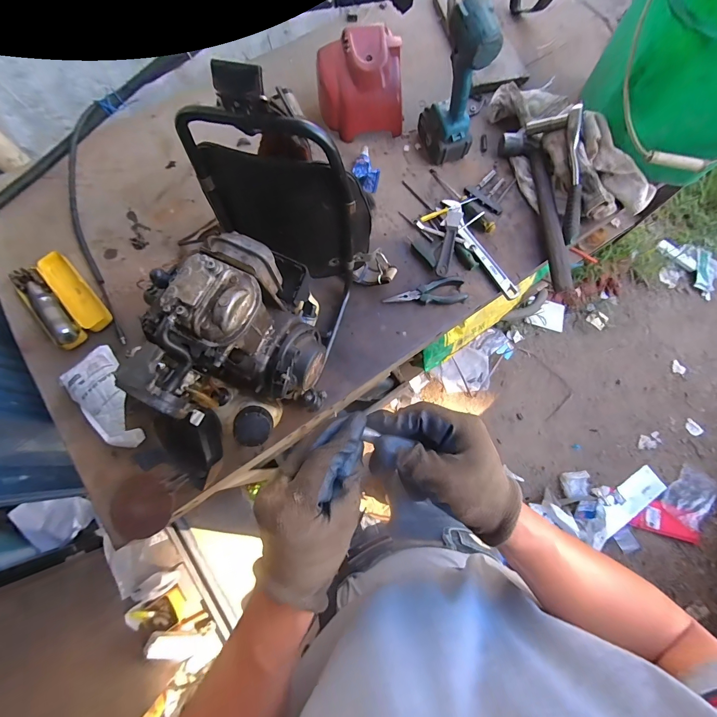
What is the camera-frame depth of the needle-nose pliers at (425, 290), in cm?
65.0
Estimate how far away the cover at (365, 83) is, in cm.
71.1
